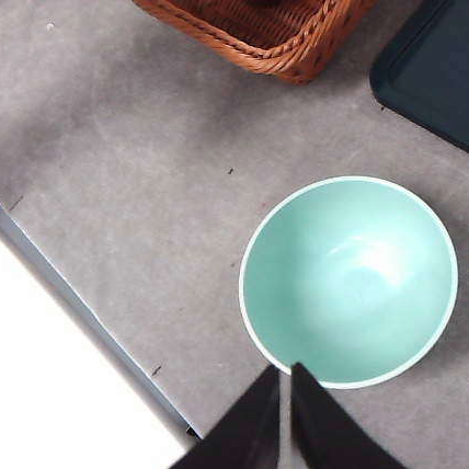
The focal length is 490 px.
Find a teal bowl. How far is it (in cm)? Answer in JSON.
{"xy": [349, 279], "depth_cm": 32.4}
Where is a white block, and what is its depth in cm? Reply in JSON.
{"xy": [23, 372], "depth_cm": 38.2}
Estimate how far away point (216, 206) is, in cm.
37.6
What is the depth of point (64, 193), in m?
0.432
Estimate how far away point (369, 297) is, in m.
0.316
